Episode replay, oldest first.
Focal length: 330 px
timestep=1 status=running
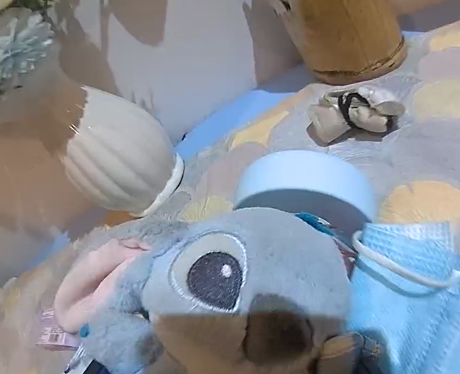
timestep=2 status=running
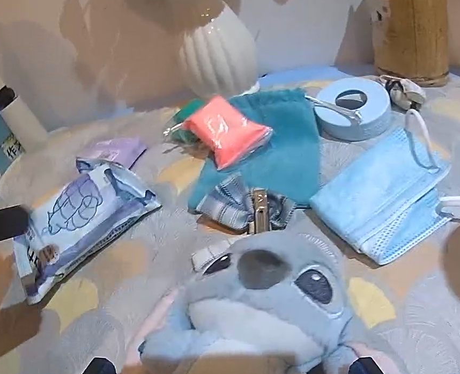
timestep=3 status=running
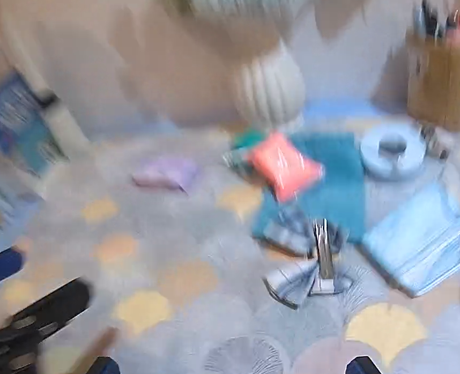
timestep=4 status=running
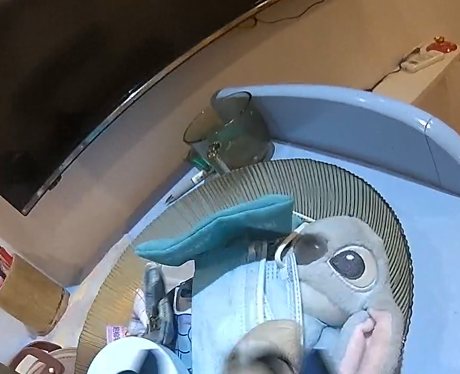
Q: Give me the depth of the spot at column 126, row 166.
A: About 22.5 inches.
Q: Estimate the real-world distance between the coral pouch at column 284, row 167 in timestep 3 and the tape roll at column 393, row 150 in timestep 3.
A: It's about 4.5 inches.
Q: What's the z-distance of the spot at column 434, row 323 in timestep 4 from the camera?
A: I'd say 7.3 inches.
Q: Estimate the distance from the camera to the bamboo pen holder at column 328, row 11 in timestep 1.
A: The camera is 8.0 inches from the bamboo pen holder at column 328, row 11 in timestep 1.
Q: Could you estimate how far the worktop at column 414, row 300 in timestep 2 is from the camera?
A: I'd estimate 5.9 inches.
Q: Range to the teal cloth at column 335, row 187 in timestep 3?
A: The depth is 12.1 inches.
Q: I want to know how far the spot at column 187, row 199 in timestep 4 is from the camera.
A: Close to 13.6 inches.
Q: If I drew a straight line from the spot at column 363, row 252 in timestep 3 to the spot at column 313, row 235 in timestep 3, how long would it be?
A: About 1.7 inches, straight-line.
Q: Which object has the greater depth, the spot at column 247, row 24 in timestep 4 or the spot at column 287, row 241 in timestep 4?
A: Looks like the spot at column 247, row 24 in timestep 4.
